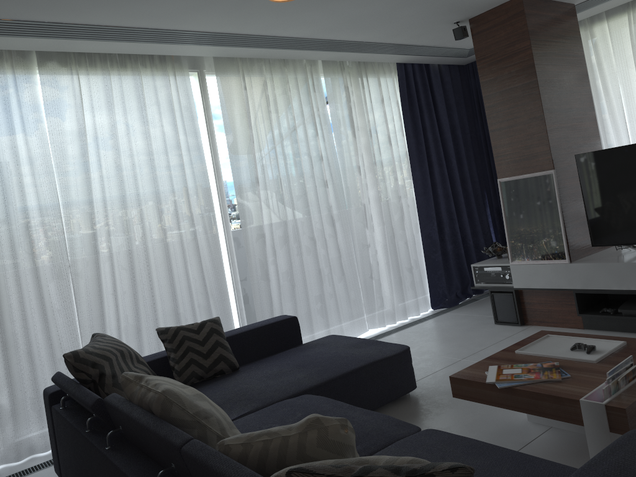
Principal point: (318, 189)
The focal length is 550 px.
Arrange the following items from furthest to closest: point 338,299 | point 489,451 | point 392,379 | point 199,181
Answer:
point 338,299, point 199,181, point 392,379, point 489,451

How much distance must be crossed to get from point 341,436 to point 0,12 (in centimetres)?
282

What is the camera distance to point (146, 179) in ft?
13.3

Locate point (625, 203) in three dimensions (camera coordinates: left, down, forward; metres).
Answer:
(-2.17, 0.10, 3.88)

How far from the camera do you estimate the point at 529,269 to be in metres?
4.31

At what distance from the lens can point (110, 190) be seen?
3909 mm

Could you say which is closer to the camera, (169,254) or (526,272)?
(169,254)

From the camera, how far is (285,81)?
189 inches

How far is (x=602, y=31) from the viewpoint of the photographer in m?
5.16

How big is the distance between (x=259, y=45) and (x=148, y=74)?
872mm

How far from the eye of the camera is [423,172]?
569 cm

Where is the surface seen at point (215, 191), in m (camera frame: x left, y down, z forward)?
(0.84, 0.02, 4.47)

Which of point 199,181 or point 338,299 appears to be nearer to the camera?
point 199,181

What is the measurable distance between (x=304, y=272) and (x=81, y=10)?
8.61ft

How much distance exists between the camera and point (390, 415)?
122 inches

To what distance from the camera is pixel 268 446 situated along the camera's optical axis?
152 cm

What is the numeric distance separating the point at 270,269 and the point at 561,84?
2.76 meters

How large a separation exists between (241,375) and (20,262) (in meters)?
1.60

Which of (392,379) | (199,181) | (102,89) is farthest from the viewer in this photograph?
(199,181)

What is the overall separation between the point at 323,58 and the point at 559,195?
2.32m

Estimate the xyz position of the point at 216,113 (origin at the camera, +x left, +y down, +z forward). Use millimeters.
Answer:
(858, -644, 4636)

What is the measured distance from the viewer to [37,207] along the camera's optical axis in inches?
141

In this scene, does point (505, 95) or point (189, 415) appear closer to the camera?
point (189, 415)
